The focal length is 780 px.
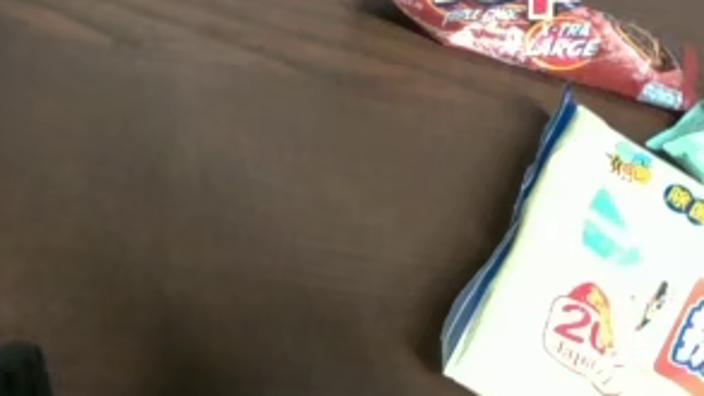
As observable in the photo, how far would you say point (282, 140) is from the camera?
11.41 inches

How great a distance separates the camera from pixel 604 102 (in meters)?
0.345

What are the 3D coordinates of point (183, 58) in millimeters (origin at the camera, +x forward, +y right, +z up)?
(302, -64, 54)

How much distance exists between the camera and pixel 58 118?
0.273 metres

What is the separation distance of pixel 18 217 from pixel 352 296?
0.106 meters

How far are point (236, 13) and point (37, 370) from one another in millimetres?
245

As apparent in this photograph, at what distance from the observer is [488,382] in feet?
0.747

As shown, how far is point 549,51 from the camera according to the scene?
1.101ft

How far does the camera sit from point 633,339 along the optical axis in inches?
9.21

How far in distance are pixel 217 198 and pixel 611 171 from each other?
13.3cm

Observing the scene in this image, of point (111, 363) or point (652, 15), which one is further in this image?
point (652, 15)

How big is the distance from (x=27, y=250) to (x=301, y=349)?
8.7 cm

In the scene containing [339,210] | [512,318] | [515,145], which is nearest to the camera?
[512,318]

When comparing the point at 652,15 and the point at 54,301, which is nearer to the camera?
the point at 54,301

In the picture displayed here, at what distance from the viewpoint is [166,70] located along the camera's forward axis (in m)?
0.297

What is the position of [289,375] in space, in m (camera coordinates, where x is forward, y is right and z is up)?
(0.238, -0.018, -0.052)

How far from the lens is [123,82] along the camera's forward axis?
0.947 feet

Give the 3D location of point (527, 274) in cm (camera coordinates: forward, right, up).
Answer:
(23.4, 5.3, -2.3)

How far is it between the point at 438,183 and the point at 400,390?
0.275ft

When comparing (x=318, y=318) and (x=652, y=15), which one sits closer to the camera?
(x=318, y=318)

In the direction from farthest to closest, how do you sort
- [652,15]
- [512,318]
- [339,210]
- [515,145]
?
1. [652,15]
2. [515,145]
3. [339,210]
4. [512,318]

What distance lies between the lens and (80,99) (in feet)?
0.919

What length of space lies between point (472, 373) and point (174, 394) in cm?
8.4
